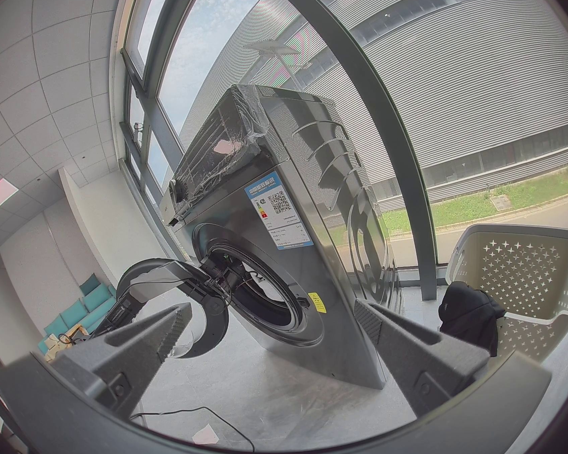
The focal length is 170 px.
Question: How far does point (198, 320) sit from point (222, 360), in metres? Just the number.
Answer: 0.468

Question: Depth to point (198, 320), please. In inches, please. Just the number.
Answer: 22.8

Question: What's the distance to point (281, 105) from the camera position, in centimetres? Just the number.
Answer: 22.9

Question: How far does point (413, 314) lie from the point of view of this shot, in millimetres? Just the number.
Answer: 573

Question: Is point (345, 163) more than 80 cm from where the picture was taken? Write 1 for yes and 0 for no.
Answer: 0

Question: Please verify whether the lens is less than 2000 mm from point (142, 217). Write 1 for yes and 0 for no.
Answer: 0

